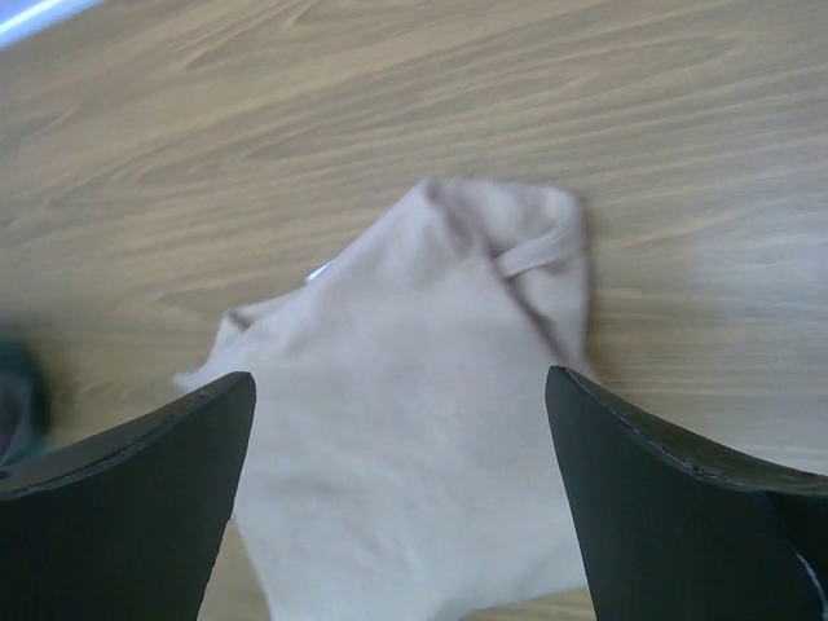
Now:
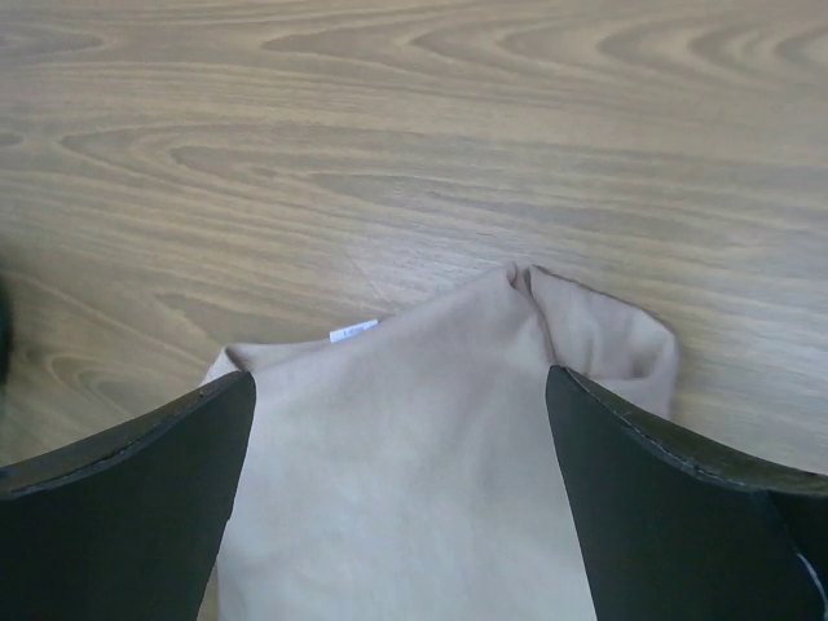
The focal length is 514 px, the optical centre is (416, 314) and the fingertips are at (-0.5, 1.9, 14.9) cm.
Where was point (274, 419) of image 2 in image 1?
[277, 361]
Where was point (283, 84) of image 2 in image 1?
[209, 92]
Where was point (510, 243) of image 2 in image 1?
[412, 144]
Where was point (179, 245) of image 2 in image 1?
[161, 252]
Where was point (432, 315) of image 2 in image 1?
[373, 237]
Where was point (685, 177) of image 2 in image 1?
[520, 44]
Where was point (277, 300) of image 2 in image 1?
[249, 264]
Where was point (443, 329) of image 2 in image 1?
[384, 247]
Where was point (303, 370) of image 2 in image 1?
[290, 312]
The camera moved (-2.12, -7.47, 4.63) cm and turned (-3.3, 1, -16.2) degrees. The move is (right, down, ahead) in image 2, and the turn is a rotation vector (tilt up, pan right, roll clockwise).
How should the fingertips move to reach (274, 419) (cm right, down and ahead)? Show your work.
Same point in image 1: (277, 361)
Lens distortion: small
Corrected for the turn = (277, 361) rotated by (3.3, -1, 16.2) degrees = (264, 290)
Parallax in y = 290 − 419 = -129 px
Pixels from centre = 290 − 314 = -24 px
Depth = (focal length × move down − pixels from centre × move ahead) / parallax = (514 × (-7.47) − (-24) × 4.63) / (-129) = (-3839.58 − (-111.12)) / (-129) = -3728.46 / (-129) = 28.9 cm
Right of the camera = (x − centre x) × depth / focal length = (274 − 416) × 28.9 / 514 = -8.0 cm
Down from the camera = (y − centre y) × depth / focal length = (419 − 314) × 28.9 / 514 = 5.9 cm
Offset = (right, down, depth) − fingertips = (-8.0, 5.9, 28.9) − (-0.5, 1.9, 14.9) = (-7.5, 4.0, 14.0) cm
Between the fingers? no
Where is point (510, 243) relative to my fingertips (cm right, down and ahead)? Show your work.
Same point in image 1: (412, 144)
Lens distortion: small
Corrected for the turn = (412, 144) rotated by (3.3, -1, 16.2) degrees = (456, 115)
Parallax in y = 115 − 243 = -128 px
Pixels from centre = 115 − 314 = -199 px
Depth = (focal length × move down − pixels from centre × move ahead) / parallax = (514 × (-7.47) − (-199) × 4.63) / (-128) = (-3839.58 − (-921.37)) / (-128) = -2918.21 / (-128) = 22.8 cm
Right of the camera = (x − centre x) × depth / focal length = (510 − 416) × 22.8 / 514 = 4.2 cm
Down from the camera = (y − centre y) × depth / focal length = (243 − 314) × 22.8 / 514 = -3.1 cm
Offset = (right, down, depth) − fingertips = (4.2, -3.1, 22.8) − (-0.5, 1.9, 14.9) = (4.7, -5.0, 7.9) cm
Between the fingers? no
